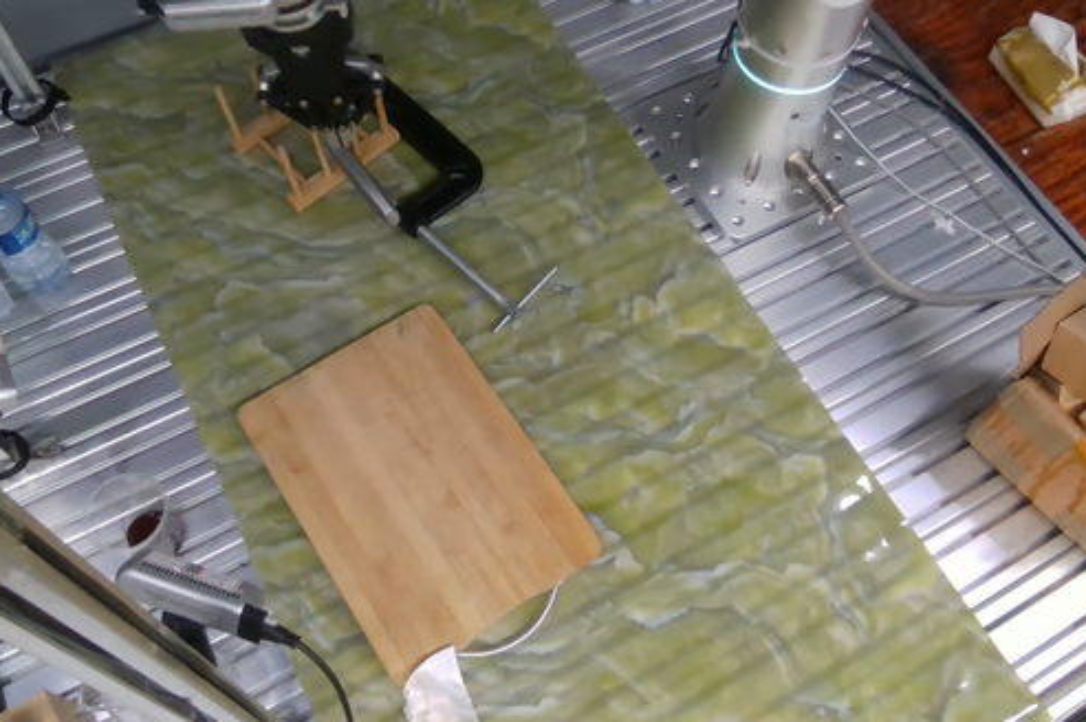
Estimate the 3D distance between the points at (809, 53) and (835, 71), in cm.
6.4
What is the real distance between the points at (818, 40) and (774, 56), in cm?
4.9
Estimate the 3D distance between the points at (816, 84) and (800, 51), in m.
0.06
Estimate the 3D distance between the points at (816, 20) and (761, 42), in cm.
7.0
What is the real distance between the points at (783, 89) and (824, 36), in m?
0.08
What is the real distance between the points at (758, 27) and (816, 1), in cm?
7.9
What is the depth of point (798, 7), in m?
0.98
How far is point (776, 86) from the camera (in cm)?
107.8
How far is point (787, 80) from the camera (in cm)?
106.6
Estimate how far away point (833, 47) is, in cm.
102.8
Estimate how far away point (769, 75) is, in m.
1.07
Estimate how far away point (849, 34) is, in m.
1.02
